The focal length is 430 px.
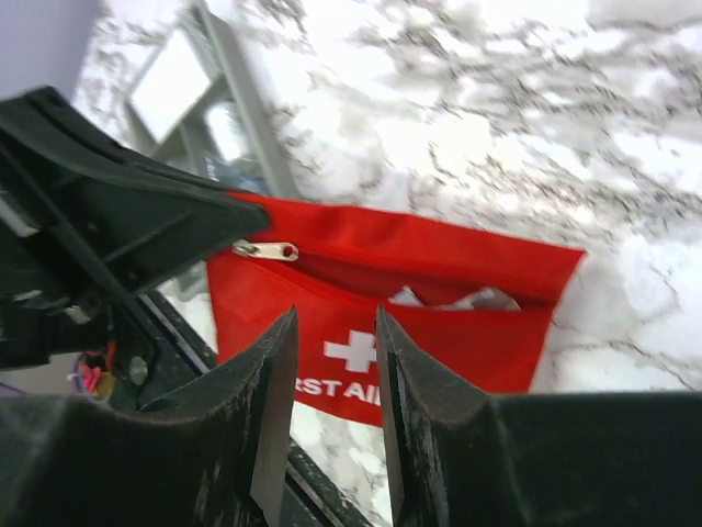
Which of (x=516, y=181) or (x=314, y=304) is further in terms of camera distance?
(x=516, y=181)

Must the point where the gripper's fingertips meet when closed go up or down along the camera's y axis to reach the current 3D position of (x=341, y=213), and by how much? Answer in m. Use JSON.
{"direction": "up", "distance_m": 0.046}

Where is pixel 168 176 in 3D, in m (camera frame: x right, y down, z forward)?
(-0.091, -0.044, 0.211)

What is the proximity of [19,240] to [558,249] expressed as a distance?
0.241m

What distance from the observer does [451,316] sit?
0.682 feet

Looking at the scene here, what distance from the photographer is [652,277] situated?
21.5cm

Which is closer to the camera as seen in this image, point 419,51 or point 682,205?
point 682,205

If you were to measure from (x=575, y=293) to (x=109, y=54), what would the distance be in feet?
1.915

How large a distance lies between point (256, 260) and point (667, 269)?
0.680 ft

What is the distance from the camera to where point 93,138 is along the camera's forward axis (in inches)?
8.03

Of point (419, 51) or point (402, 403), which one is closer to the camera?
point (402, 403)

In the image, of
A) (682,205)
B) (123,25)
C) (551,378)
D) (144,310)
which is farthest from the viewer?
(123,25)

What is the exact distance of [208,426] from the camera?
61 mm

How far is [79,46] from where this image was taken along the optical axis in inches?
22.56

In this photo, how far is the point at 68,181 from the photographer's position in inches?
7.45

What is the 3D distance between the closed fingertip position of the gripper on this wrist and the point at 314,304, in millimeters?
66

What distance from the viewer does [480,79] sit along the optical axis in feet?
0.876

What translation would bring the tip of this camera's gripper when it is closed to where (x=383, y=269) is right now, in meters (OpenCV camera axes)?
(0.021, -0.018, 0.065)

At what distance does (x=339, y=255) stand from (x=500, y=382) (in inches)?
4.13

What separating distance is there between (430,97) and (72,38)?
1.779 feet

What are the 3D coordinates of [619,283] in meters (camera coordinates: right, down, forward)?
(0.139, 0.009, 0.223)

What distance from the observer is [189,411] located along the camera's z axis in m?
0.069

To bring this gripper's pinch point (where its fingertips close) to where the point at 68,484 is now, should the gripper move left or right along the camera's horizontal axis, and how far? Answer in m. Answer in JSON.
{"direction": "left", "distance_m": 0.018}

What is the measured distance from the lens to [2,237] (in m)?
0.180

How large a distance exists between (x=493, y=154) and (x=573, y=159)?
0.045 meters

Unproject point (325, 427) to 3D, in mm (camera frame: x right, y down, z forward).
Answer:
(-22, 122, 325)

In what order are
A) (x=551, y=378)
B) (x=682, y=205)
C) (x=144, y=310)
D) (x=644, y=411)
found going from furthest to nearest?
1. (x=144, y=310)
2. (x=551, y=378)
3. (x=682, y=205)
4. (x=644, y=411)
